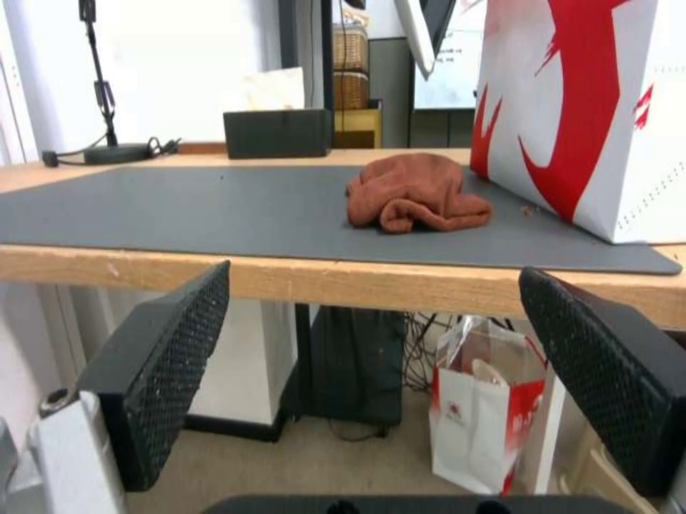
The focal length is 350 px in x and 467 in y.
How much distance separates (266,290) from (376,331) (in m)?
1.298

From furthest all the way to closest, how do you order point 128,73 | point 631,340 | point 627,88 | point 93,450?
point 128,73
point 627,88
point 631,340
point 93,450

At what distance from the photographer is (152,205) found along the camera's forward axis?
0.481 metres

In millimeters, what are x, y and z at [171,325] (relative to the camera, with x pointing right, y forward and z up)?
(-42, 84, -12)

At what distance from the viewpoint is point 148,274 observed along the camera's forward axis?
0.338 meters

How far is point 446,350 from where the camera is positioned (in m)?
1.113

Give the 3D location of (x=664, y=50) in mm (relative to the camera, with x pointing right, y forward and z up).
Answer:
(247, 270, 120)

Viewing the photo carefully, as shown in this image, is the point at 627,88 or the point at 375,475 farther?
the point at 375,475

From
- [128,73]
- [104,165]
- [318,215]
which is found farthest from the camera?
[128,73]

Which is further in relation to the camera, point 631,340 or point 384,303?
point 384,303

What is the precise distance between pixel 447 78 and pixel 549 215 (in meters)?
2.066

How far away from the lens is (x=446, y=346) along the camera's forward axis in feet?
3.688

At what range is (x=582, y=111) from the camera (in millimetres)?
336

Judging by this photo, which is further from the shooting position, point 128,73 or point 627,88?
point 128,73

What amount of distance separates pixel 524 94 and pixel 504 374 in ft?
2.799

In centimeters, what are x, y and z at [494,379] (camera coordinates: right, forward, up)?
(43.7, 101.8, -26.5)

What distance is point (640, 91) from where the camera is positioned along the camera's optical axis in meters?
0.281

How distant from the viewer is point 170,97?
1117mm

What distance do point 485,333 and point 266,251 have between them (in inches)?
38.26

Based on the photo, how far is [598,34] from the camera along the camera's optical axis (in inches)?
12.20

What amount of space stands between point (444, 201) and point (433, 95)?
6.987 feet

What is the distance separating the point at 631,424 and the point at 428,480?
112.2 cm

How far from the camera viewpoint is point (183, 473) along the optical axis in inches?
44.73
